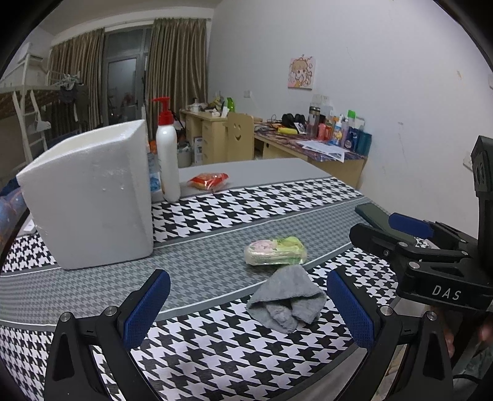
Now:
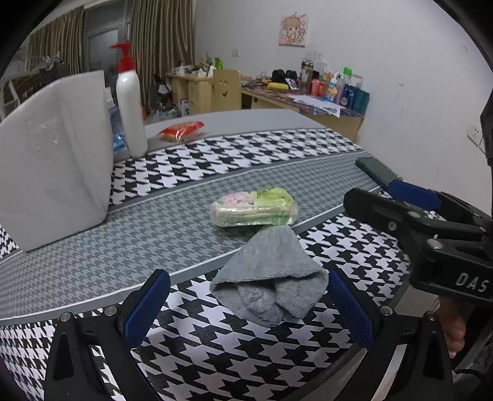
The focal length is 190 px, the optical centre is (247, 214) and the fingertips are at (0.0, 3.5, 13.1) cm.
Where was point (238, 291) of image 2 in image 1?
[266, 309]
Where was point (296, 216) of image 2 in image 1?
[305, 258]
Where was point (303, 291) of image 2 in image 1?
[310, 306]
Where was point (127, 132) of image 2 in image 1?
[165, 179]
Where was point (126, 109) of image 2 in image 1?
[165, 159]
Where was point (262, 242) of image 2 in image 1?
[282, 276]
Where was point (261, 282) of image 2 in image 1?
[283, 301]
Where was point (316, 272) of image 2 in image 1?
[319, 293]
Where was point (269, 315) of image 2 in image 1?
[288, 323]
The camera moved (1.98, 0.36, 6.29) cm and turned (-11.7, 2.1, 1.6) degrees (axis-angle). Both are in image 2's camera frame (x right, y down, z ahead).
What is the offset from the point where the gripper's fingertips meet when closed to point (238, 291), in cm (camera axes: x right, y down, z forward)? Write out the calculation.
In image 1: (266, 309)
Lens distortion: too large to triangulate
Depth by eye ≈ 12.3 cm
Right of the camera ≈ -0.7 cm
Down from the camera ≈ 5.3 cm
Offset = (right, down, depth) - fingertips = (-0.7, 5.3, 12.3) - (0.0, 3.5, 13.1) = (-0.7, 1.8, -0.8) cm
Between the fingers? maybe
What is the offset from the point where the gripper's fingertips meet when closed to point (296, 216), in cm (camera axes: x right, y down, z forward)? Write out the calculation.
In image 1: (305, 258)
Lens distortion: small
With the camera's turn undone = (305, 258) rotated by (11.7, -2.1, -1.6) degrees = (297, 217)
Disparity in x = 297 - 296 = 1 px, too small to triangulate
Depth by eye ≈ 15.9 cm
Right of the camera = (x - centre x) × depth / focal length = (296 - 247) × 15.9 / 190 = 4.1 cm
Down from the camera = (y - centre y) × depth / focal length = (216 - 214) × 15.9 / 190 = 0.2 cm
Offset = (right, down, depth) - fingertips = (4.1, 0.2, 15.9) - (0.0, 3.5, 13.1) = (4.1, -3.3, 2.8) cm
Between the fingers? no
